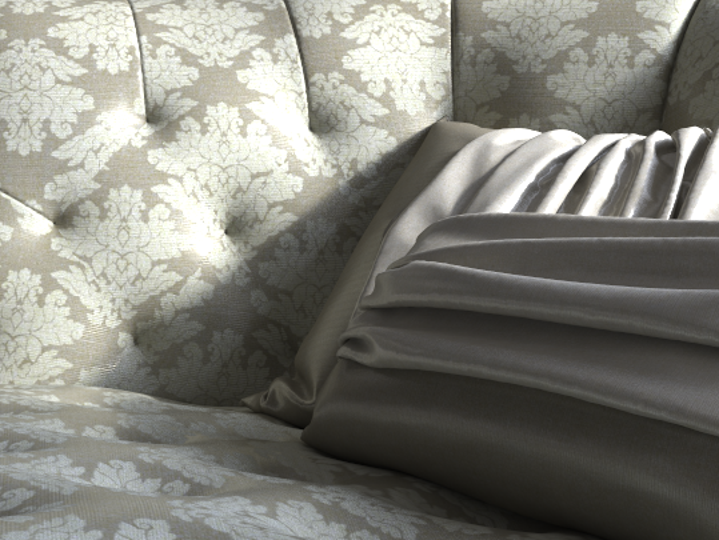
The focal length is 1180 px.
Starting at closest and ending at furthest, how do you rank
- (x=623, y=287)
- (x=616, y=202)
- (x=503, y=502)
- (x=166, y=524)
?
(x=166, y=524)
(x=623, y=287)
(x=503, y=502)
(x=616, y=202)

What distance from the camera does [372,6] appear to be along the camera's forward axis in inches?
63.3

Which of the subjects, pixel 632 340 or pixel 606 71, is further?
pixel 606 71

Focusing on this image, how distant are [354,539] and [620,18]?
3.23ft

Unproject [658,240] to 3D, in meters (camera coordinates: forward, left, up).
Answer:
(0.82, -0.20, 0.02)

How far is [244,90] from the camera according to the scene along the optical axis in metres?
1.53

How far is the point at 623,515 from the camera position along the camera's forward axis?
73 centimetres

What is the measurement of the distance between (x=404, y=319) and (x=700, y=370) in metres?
0.29

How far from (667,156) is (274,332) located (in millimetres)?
539

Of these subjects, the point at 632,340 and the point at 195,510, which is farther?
the point at 632,340

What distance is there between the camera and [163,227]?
146cm

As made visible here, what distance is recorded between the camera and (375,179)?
153 centimetres

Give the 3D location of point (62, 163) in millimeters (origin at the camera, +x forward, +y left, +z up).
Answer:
(1443, 368, 132)

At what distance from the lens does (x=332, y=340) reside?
1.23 m

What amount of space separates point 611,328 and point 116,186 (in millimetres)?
838

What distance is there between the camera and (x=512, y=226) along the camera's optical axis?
1.00 metres

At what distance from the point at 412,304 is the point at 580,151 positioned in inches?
15.5

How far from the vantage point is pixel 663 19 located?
149 cm

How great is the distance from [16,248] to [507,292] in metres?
0.78

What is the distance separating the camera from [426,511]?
841 millimetres

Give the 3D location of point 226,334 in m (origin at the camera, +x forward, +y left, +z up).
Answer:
(1.47, 0.17, -0.08)

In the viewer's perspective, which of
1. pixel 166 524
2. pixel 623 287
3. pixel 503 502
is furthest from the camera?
pixel 503 502

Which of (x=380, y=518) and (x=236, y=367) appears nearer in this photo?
(x=380, y=518)
